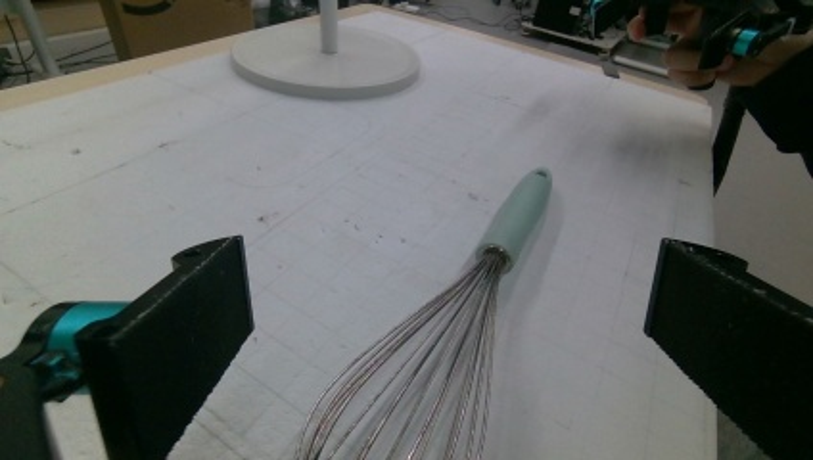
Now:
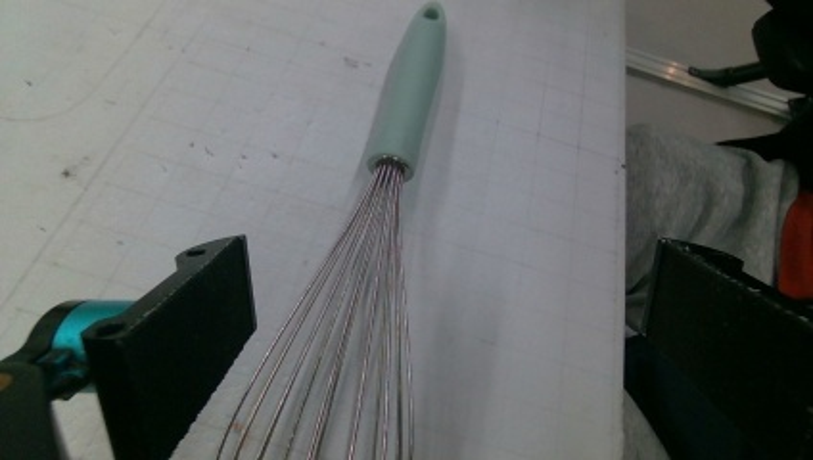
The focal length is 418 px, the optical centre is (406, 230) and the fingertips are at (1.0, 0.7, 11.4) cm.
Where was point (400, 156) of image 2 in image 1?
[505, 248]
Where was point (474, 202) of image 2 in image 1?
[562, 309]
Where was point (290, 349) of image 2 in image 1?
[380, 375]
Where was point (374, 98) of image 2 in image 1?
[488, 221]
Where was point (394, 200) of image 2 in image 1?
[492, 283]
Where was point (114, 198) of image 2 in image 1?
[285, 239]
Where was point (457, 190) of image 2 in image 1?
[547, 297]
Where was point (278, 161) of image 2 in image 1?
[405, 244]
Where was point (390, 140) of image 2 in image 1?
[498, 237]
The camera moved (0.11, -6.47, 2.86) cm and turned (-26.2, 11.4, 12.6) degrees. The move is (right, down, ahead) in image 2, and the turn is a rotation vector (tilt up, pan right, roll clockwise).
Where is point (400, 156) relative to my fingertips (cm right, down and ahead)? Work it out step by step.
In image 1: (505, 248)
Lens distortion: small
With the camera's turn undone = (505, 248) rotated by (26.2, -11.4, -12.6) degrees = (404, 34)
Disparity in y = 34 - 156 = -122 px
Pixels from centre = 34 - 230 = -196 px
Depth = (focal length * move down - pixels from centre * move ahead) / disparity = (418 * (-6.47) - (-196) * 2.86) / (-122) = (-2704.46 - (-560.56)) / (-122) = -2143.9 / (-122) = 17.6 cm
Right of the camera = (x - centre x) * depth / focal length = (400 - 406) * 17.6 / 418 = -0.3 cm
Down from the camera = (y - centre y) * depth / focal length = (156 - 230) * 17.6 / 418 = -3.1 cm
Offset = (right, down, depth) - fingertips = (-0.3, -3.1, 17.6) - (1.0, 0.7, 11.4) = (-1.3, -3.8, 6.2) cm
Would closing now pinch that exact spot? no
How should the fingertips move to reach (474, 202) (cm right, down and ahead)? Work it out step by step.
In image 1: (562, 309)
Lens distortion: small
With the camera's turn undone = (562, 309) rotated by (26.2, -11.4, -12.6) degrees = (468, 89)
Disparity in y = 89 - 202 = -113 px
Pixels from centre = 89 - 230 = -141 px
Depth = (focal length * move down - pixels from centre * move ahead) / disparity = (418 * (-6.47) - (-141) * 2.86) / (-113) = (-2704.46 - (-403.26)) / (-113) = -2301.2 / (-113) = 20.4 cm
Right of the camera = (x - centre x) * depth / focal length = (474 - 406) * 20.4 / 418 = 3.3 cm
Down from the camera = (y - centre y) * depth / focal length = (202 - 230) * 20.4 / 418 = -1.4 cm
Offset = (right, down, depth) - fingertips = (3.3, -1.4, 20.4) - (1.0, 0.7, 11.4) = (2.3, -2.1, 9.0) cm
Would closing now pinch that exact spot? no
